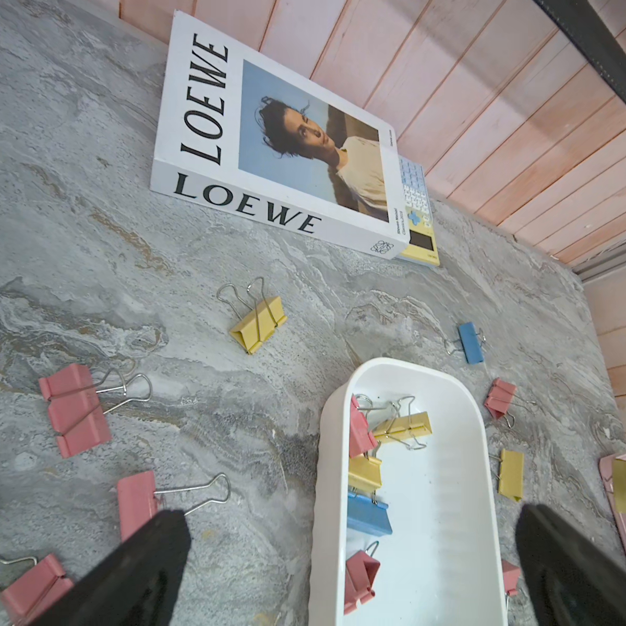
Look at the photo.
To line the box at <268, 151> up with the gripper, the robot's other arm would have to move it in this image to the right.
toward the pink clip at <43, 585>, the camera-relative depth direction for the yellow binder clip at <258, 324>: closer
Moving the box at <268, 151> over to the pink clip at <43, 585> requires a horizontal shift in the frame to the left.
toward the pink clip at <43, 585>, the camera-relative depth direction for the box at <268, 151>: closer
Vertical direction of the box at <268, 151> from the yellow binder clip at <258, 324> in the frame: up
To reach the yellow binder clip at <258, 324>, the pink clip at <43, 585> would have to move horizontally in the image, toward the right.
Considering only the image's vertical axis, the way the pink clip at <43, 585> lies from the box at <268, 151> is down.
